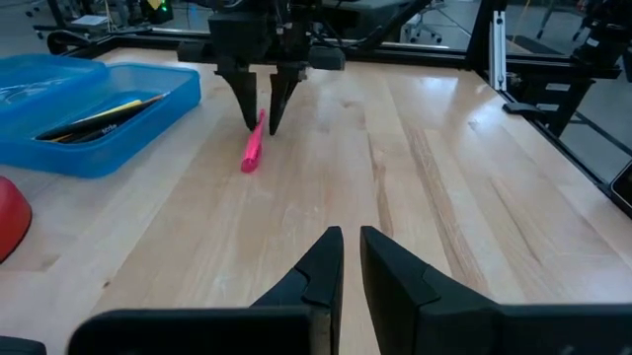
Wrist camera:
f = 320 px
Input: Could you estimate how far the barrel @ (259, 126) is from the fingertips of the gripper? Measure in inches. Round it. Just the number.
Output: 11
